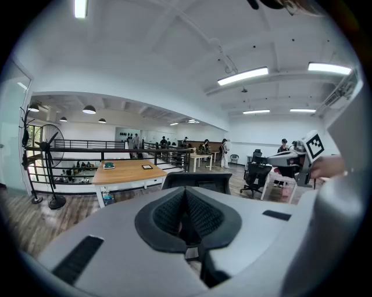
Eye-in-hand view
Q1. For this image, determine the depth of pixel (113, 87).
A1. 1.335 meters.

